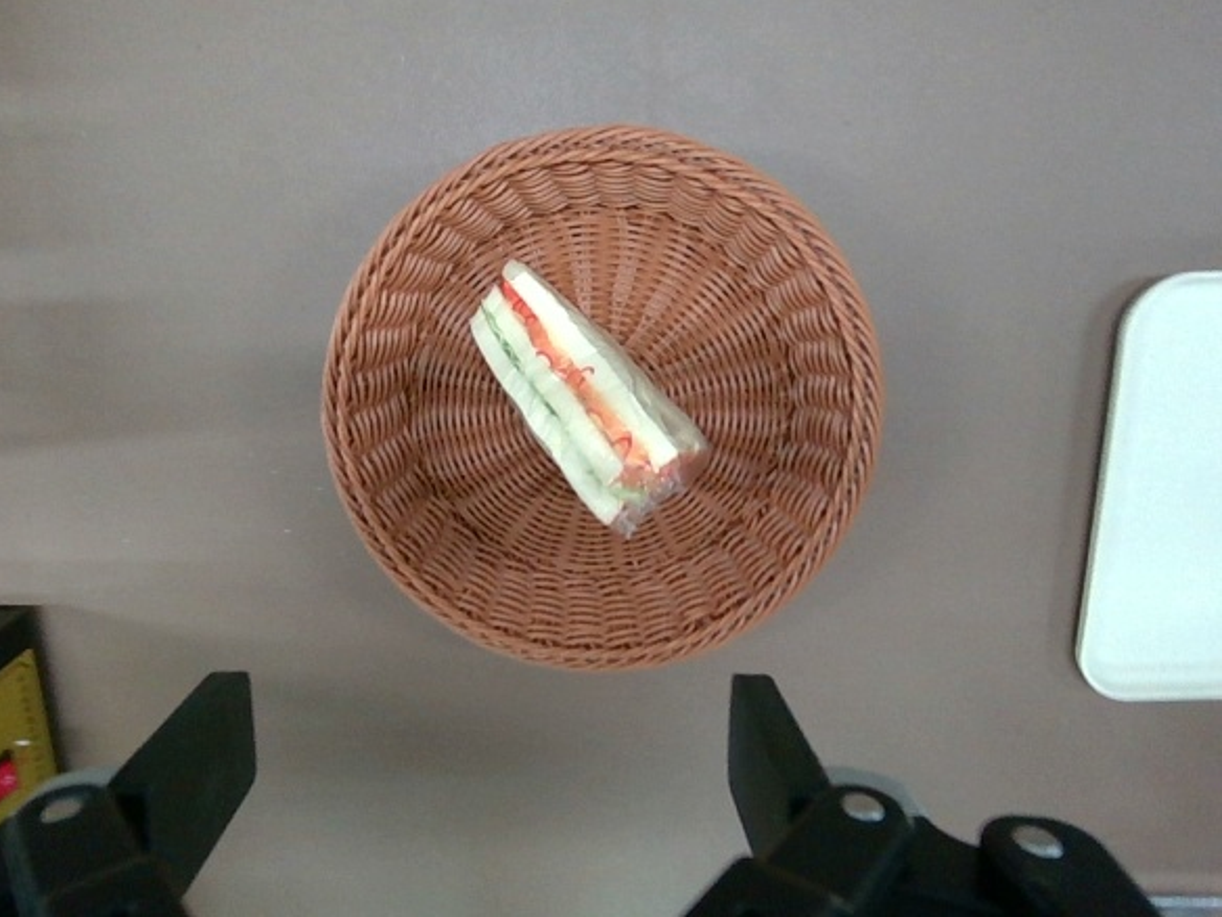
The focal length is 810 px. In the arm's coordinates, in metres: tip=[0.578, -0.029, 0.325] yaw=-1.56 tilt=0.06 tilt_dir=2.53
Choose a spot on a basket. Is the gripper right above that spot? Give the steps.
Basket: at (681, 248)
Spot straight below the gripper: (546, 433)
Offset right in the image: about 0.071 m
Offset up in the image: about 0.084 m
Image right, in the arm's axes = (cos(yaw), sin(yaw)) = (cos(-1.56), sin(-1.56)) = (0.011, -1.000)
Image up, in the arm's axes = (-sin(yaw), cos(yaw)) = (1.000, 0.011)
Move = offset right * image right + offset up * image up = 0.071 * (0.011, -1.000) + 0.084 * (1.000, 0.011) = (0.085, -0.070) m
Goal = tip + move = (0.578, -0.029) + (0.085, -0.070) = (0.663, -0.099) m
Length of the move = sqrt(0.085^2 + (-0.070)^2) = 0.110 m
Lined up (within 0.02 m)? 0.110 >= 0.02, so no
